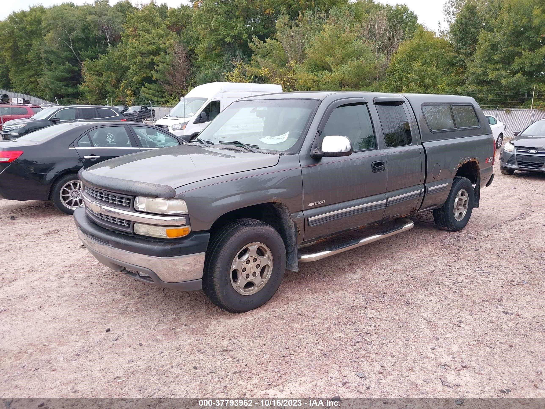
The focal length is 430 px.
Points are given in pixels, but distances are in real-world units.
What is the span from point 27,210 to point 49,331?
4.84 metres

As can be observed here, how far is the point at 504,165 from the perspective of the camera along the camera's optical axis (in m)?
11.7

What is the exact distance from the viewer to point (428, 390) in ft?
9.50

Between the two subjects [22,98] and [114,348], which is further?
[22,98]

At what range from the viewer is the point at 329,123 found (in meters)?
4.43

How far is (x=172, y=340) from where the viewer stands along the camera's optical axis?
351cm

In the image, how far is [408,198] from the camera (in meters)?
5.22

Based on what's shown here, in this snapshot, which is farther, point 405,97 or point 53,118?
point 53,118

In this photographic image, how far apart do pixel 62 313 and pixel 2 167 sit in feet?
12.5

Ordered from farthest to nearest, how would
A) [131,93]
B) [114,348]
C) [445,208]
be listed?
[131,93]
[445,208]
[114,348]

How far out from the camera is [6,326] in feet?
12.2

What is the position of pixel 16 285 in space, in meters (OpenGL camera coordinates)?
(-2.69, -0.85, -4.53)

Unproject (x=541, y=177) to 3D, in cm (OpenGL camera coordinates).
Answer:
(719, 72, -1154)

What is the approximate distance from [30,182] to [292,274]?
457 centimetres

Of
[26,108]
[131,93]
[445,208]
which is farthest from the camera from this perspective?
[131,93]

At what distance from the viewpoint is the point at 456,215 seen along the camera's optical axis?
6395 mm

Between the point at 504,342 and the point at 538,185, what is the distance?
8324 millimetres

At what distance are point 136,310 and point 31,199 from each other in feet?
13.2

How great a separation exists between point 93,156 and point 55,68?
66302 millimetres

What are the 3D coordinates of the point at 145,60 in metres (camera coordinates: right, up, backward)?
(-15.38, 17.48, -52.41)

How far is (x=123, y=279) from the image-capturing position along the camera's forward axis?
4684 millimetres

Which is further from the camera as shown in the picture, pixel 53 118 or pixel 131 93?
pixel 131 93

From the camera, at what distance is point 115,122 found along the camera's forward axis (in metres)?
7.98
